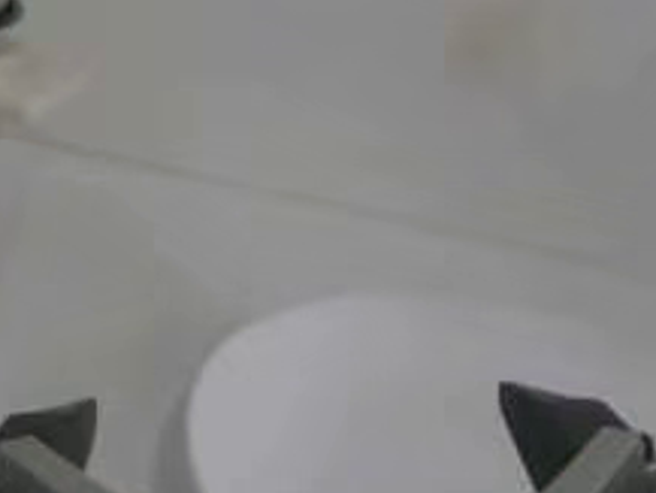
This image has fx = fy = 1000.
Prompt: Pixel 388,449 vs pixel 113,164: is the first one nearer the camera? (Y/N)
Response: Y

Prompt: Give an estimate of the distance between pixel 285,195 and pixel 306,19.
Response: 5.1 inches

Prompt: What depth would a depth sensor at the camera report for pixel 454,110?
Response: 28.0 inches

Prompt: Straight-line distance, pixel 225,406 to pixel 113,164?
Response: 14.0 inches

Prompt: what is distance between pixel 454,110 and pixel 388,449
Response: 13.5 inches

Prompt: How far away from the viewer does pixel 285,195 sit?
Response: 28.8 inches

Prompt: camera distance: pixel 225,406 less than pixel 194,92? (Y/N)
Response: Y

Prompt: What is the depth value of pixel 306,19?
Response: 27.2 inches

